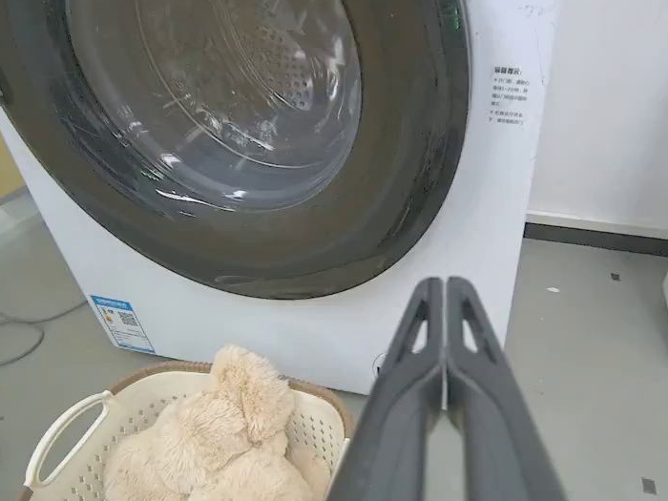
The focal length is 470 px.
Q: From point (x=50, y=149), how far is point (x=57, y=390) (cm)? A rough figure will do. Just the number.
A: 43
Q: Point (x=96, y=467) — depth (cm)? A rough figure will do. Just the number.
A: 56
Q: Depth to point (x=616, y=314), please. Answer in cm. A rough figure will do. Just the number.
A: 78
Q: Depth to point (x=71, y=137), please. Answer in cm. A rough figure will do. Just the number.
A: 56
